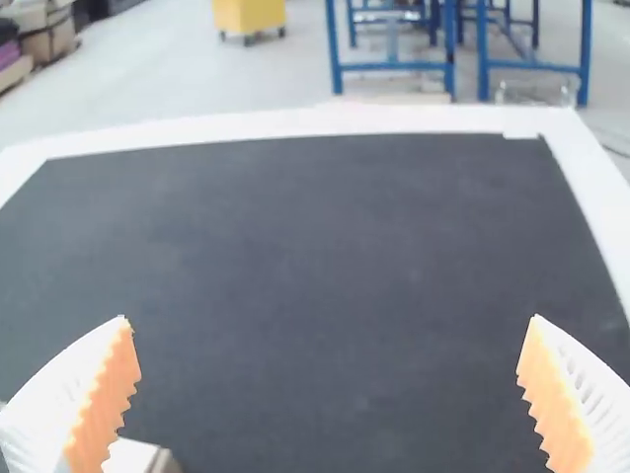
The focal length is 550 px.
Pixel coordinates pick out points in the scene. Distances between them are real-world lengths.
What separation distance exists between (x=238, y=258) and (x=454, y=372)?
0.31 meters

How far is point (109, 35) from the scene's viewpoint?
6.10m

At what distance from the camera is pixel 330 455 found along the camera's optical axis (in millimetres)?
420

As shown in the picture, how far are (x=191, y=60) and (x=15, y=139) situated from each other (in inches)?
67.75

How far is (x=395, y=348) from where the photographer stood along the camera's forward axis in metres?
0.52

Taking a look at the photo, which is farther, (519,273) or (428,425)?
(519,273)

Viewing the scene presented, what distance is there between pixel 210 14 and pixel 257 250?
610.6 centimetres

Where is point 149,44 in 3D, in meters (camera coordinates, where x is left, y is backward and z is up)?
(1.776, -5.248, 2.064)

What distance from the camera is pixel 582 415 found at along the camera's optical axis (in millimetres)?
97

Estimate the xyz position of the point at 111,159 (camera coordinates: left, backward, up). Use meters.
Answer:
(0.402, -0.997, 0.154)

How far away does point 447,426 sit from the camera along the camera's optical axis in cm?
43.1

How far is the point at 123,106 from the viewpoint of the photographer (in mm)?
3723

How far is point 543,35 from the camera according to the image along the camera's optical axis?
4.27 m

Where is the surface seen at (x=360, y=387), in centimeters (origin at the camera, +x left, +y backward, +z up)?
(-4.2, -48.1, -13.8)

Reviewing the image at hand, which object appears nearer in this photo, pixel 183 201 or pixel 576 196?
pixel 576 196

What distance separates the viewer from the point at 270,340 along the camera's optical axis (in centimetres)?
54.5

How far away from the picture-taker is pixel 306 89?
3450 mm

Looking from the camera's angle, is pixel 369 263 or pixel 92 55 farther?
pixel 92 55

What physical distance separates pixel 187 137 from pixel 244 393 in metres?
0.67

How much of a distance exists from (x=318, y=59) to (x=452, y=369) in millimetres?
3820

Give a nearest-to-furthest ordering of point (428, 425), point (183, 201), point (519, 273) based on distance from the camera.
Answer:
point (428, 425) → point (519, 273) → point (183, 201)

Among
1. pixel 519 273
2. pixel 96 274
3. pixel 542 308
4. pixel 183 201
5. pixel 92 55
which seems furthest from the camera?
pixel 92 55

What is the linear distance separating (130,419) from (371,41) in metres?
4.18
